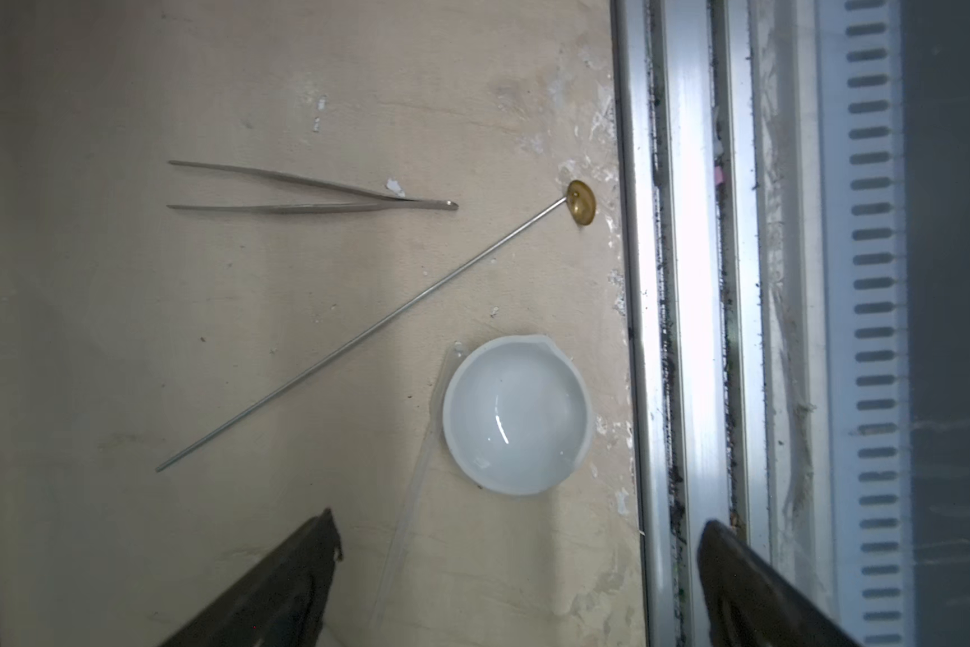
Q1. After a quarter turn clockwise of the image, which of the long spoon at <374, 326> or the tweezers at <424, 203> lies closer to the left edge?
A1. the long spoon

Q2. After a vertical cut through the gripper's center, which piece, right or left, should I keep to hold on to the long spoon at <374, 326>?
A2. left

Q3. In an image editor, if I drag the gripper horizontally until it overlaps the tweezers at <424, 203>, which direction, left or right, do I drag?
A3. left

